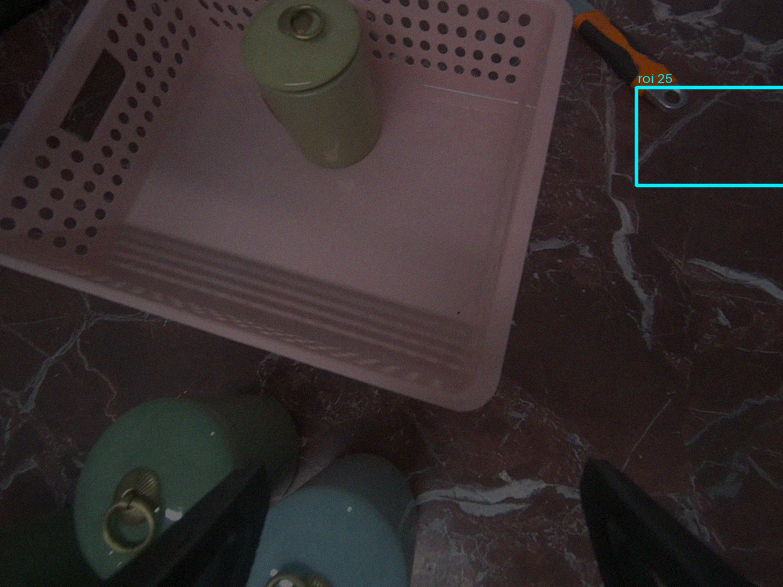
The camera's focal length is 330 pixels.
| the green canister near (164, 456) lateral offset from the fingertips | left by 12.5cm |
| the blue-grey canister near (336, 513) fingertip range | 8.2cm |
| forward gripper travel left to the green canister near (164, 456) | 4.5cm |
